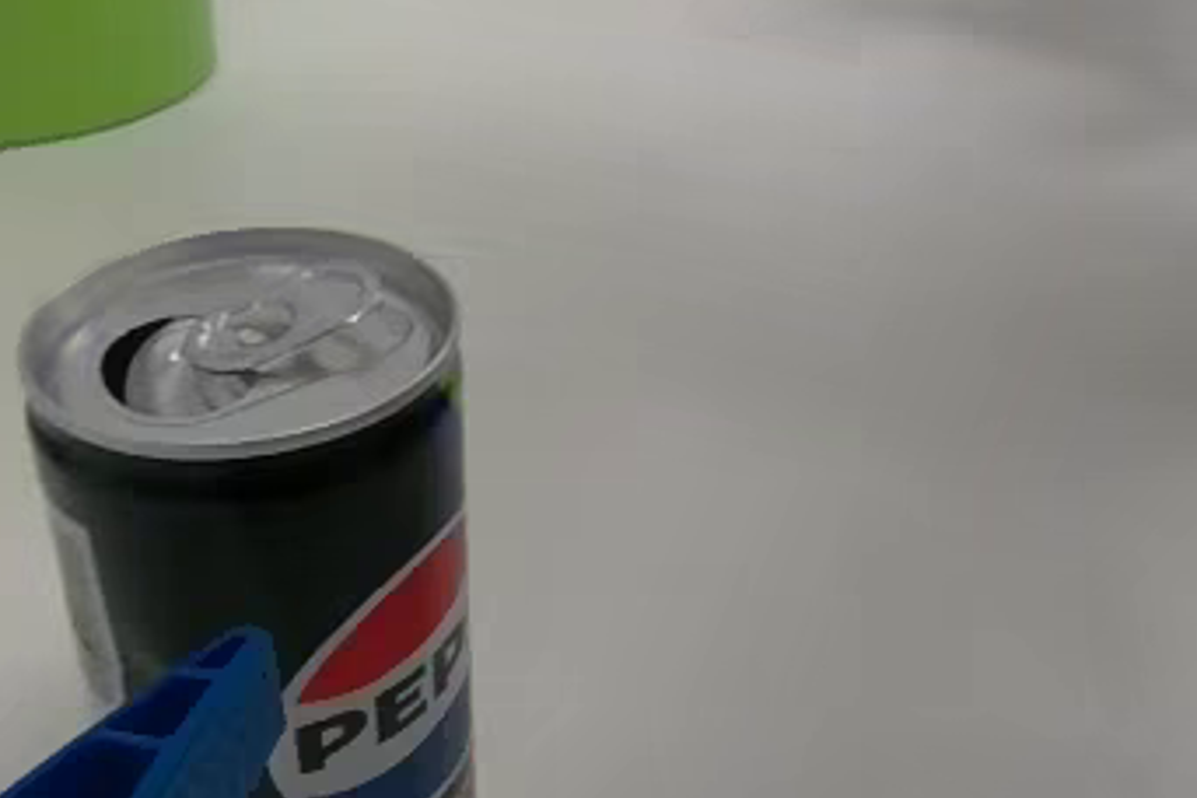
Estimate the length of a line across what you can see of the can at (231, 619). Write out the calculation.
Physical size ≈ 4.9 cm
Opposite edges: (74, 626), (465, 611)
Size in the image = √((465 - 74)² + (626 - 611)²) = 391 px
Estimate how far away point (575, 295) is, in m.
0.387
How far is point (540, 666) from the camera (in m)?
0.263
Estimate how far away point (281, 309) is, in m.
0.178
